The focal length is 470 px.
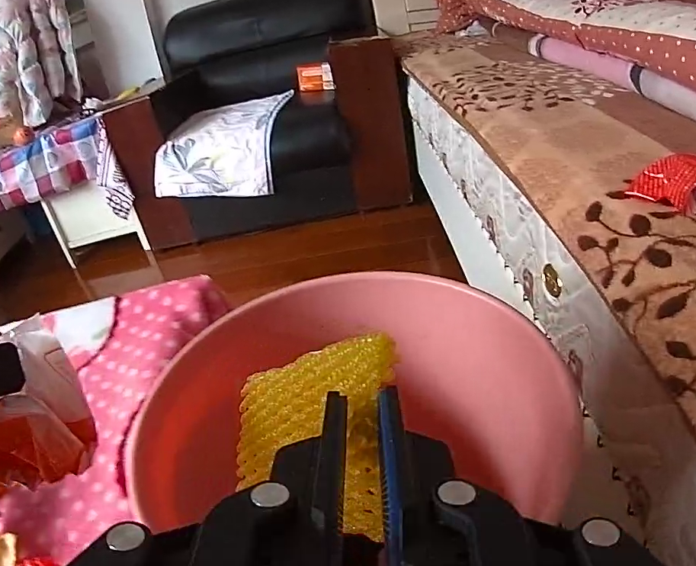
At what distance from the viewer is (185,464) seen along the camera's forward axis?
249mm

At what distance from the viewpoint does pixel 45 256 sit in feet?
5.942

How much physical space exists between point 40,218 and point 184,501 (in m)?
2.275

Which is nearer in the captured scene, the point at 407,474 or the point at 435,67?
the point at 407,474

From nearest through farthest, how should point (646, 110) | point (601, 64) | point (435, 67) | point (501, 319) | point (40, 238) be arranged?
point (501, 319)
point (646, 110)
point (601, 64)
point (435, 67)
point (40, 238)

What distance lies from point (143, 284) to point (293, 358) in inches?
51.03

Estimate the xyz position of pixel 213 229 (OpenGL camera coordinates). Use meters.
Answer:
(-0.441, 0.174, -1.497)

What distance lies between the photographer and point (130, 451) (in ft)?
0.681

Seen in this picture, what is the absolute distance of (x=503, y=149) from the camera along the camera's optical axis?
0.556m

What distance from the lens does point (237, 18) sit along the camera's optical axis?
1592mm

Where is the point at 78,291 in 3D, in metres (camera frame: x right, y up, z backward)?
(-0.969, -0.031, -1.495)

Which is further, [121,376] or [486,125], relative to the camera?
[486,125]

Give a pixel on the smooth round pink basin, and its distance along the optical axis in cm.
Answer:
[357, 314], 31.3 cm

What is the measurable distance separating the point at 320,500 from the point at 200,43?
1.927 metres

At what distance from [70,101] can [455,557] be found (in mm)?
2069

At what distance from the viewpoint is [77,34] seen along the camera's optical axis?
5.346 feet

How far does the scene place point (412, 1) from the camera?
5.224 feet

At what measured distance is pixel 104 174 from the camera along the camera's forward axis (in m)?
1.363
